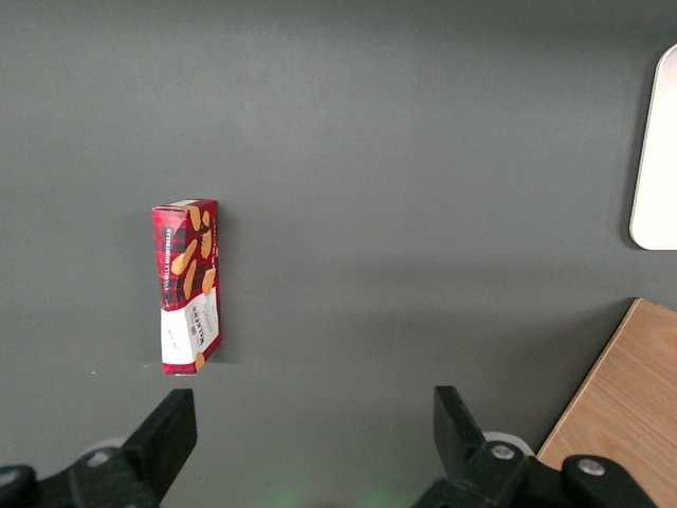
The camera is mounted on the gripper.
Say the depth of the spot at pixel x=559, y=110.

roughly 51.1 centimetres

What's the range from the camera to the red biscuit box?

roughly 46.9 centimetres

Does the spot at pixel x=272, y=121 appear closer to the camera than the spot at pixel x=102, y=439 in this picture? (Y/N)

Y

